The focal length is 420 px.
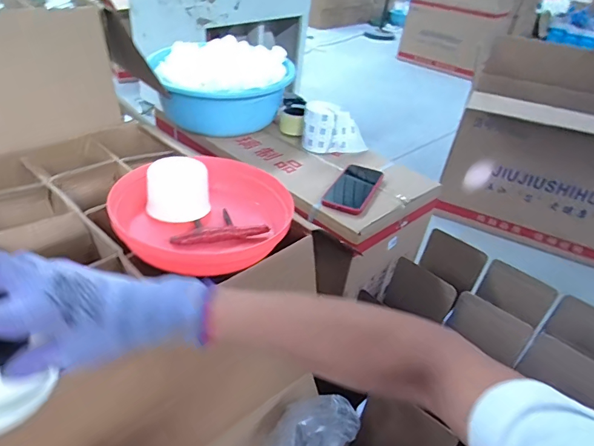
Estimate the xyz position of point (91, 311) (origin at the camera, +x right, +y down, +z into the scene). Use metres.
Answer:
(-0.145, 0.062, 0.287)

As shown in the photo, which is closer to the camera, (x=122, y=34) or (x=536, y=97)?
(x=122, y=34)

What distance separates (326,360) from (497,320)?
620mm

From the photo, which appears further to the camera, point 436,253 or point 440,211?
point 440,211

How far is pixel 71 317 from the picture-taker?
282 mm

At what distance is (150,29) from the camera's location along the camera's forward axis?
2023 millimetres

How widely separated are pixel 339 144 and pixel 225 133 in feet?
0.918

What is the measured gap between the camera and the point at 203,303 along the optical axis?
1.049 feet

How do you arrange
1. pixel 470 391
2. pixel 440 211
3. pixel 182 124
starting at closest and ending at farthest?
pixel 470 391 → pixel 182 124 → pixel 440 211

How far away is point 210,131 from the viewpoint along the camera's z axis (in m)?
1.030

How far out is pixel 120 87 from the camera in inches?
49.65

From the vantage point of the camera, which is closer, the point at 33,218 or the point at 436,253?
the point at 33,218

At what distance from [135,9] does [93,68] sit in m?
1.585

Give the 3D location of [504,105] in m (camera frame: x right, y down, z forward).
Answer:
(0.712, -0.406, 1.518)

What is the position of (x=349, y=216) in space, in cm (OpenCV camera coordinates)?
(9.6, -1.3, 80.2)

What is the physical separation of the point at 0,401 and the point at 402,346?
0.302 m

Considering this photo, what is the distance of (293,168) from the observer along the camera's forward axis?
3.058 ft

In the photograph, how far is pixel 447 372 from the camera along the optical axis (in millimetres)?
320

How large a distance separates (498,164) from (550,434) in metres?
1.538

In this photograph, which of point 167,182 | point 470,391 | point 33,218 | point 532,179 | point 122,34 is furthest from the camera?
point 532,179

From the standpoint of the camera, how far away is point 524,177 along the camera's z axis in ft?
5.348

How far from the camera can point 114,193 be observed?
0.515 m

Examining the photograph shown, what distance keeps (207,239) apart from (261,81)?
2.366 ft
